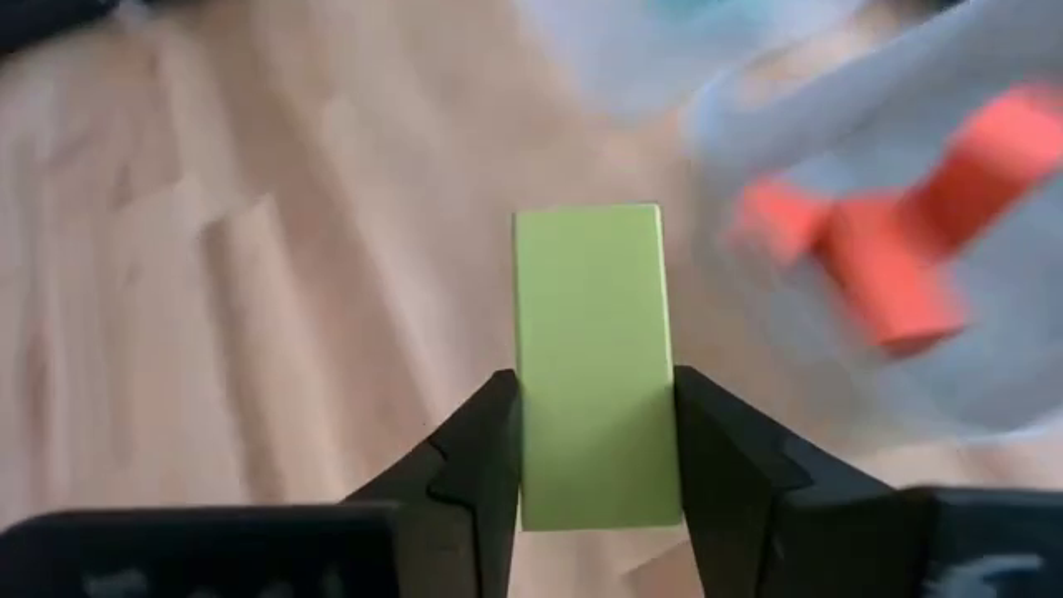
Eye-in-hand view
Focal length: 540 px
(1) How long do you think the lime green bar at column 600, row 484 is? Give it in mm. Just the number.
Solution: 60
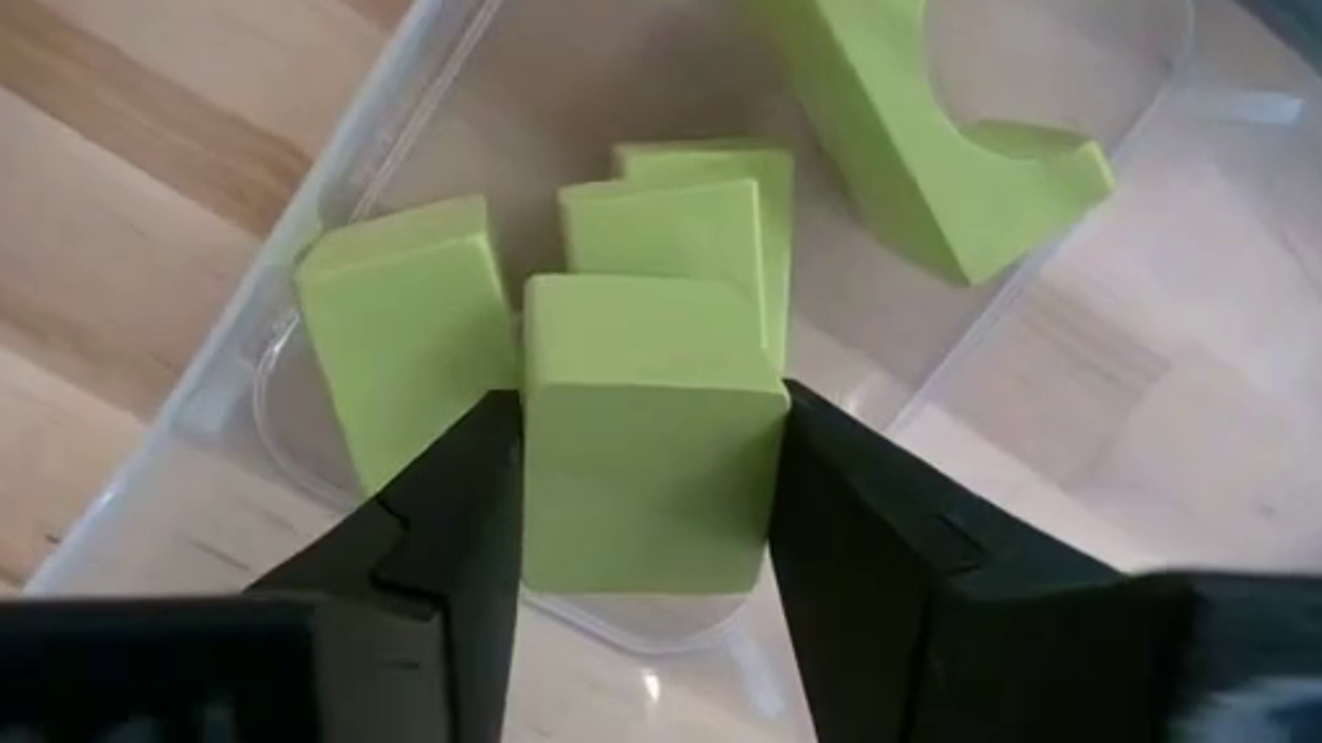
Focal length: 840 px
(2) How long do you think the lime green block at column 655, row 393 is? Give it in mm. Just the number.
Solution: 40
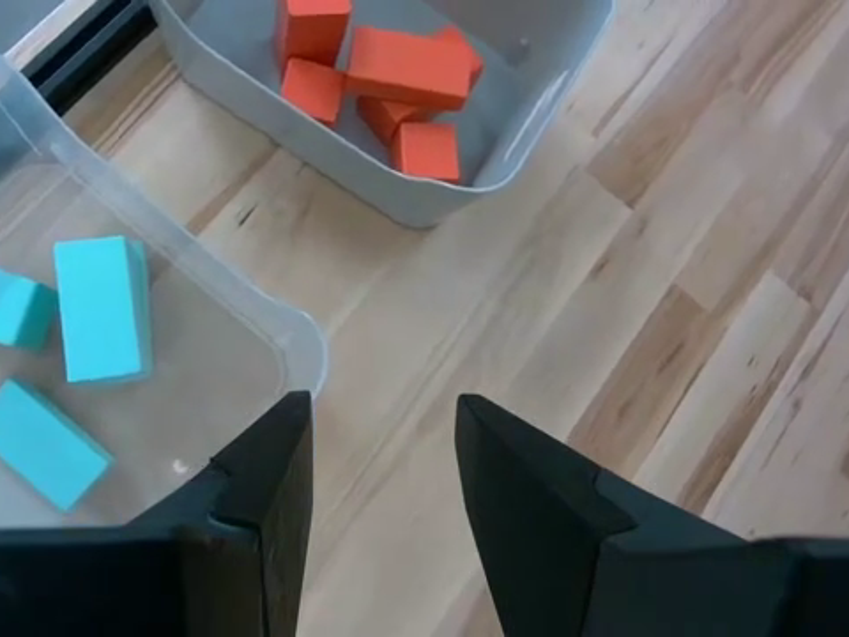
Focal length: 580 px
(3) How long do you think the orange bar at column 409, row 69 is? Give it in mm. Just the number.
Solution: 58
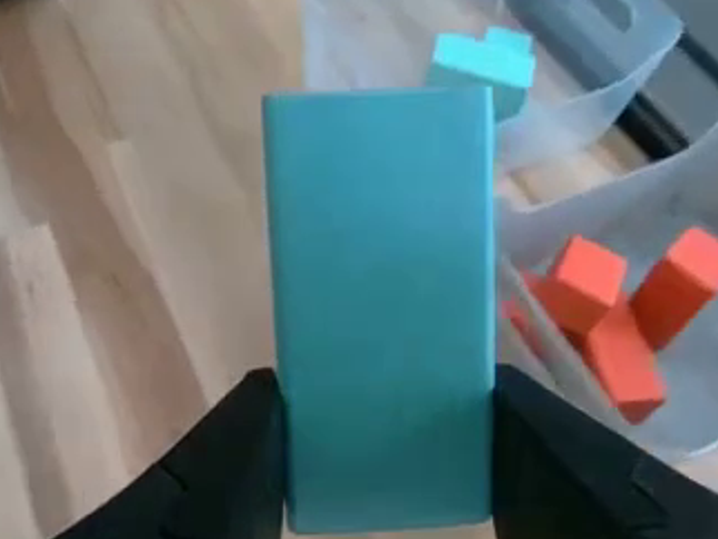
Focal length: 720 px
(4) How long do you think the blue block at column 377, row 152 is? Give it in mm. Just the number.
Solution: 60
